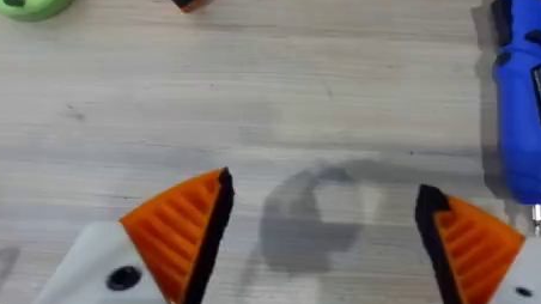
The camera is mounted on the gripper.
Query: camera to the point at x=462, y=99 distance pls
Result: Somewhere near 32.6 centimeters.
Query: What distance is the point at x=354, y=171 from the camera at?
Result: Somewhere near 33.6 centimeters.
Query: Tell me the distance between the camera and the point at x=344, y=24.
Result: Close to 34.3 centimeters.
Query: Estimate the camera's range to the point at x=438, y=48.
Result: Close to 33.1 centimeters.
